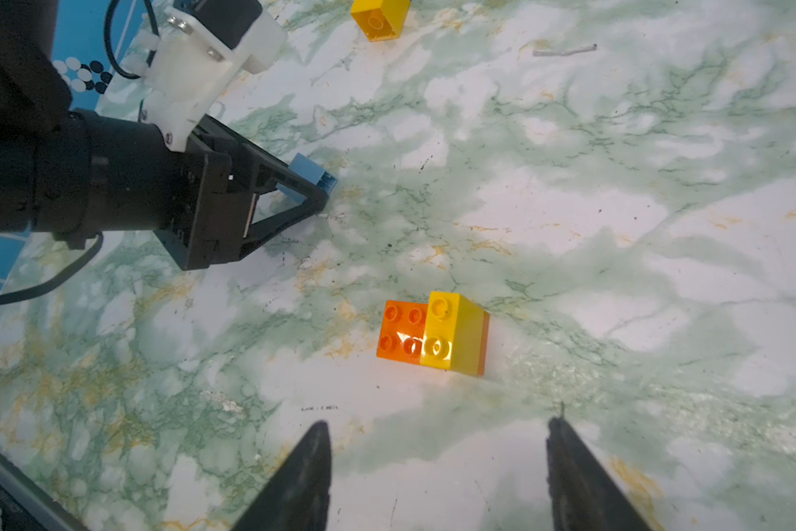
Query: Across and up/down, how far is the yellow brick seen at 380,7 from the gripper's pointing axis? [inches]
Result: Go 1.8 in to the left and 3.6 in up.
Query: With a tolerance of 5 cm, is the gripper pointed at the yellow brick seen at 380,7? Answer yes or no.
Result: no
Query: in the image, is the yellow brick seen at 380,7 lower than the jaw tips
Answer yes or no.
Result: No.
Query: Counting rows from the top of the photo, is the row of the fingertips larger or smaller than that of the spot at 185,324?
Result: The row number is larger for the fingertips.
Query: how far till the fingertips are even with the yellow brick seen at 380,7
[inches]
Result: Around 11.5 in to go.
